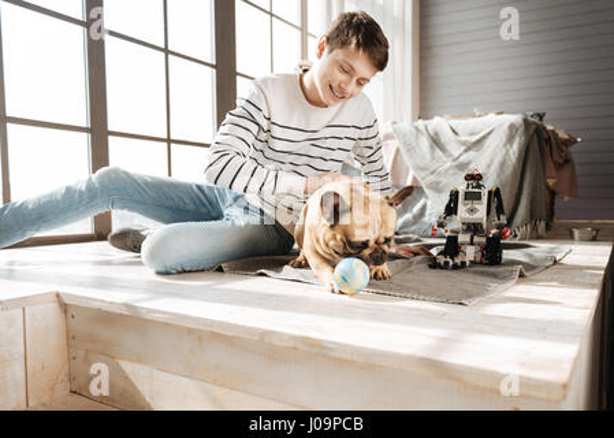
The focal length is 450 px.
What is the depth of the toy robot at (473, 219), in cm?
139.9
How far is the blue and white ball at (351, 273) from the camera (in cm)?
99.6
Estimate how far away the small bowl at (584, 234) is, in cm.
232.2
